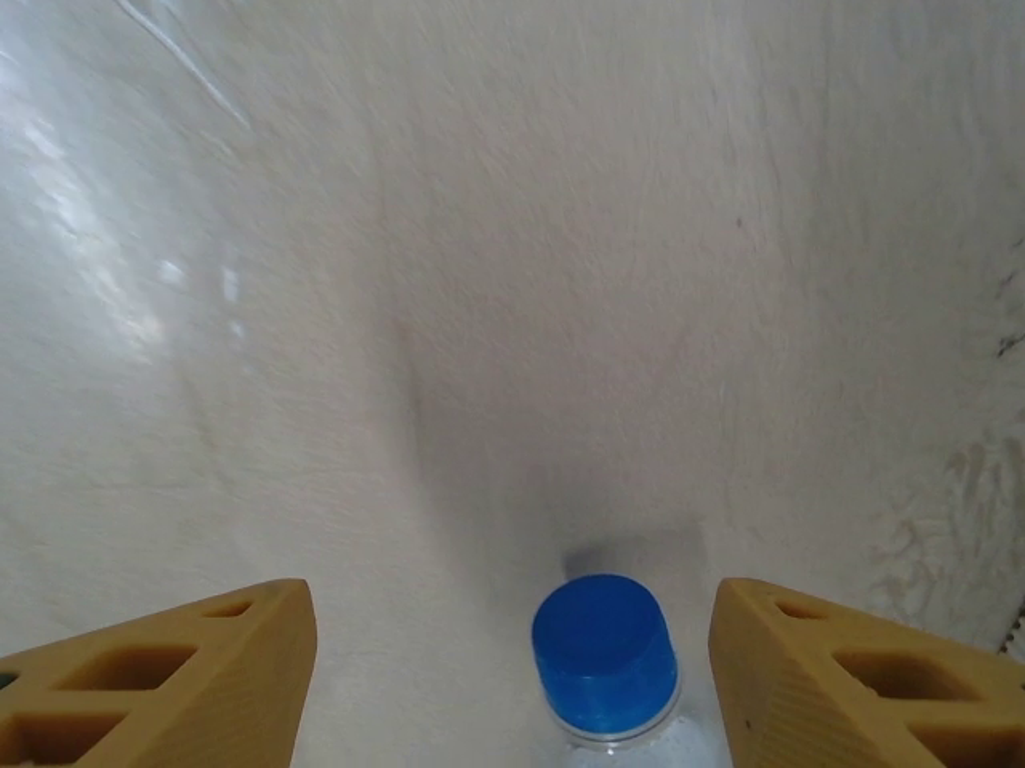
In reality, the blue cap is 29 mm wide.
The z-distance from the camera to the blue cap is 131 mm.
